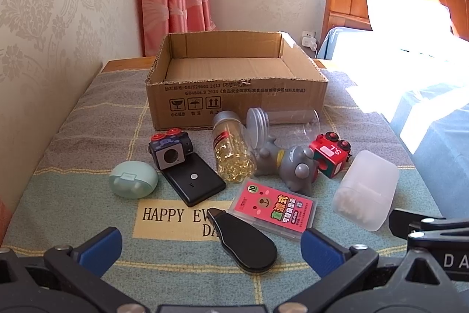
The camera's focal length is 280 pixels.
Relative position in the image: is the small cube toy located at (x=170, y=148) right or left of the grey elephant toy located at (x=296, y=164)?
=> Left
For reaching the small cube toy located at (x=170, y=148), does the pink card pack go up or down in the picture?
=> Up
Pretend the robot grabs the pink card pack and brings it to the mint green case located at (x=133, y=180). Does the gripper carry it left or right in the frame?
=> Left
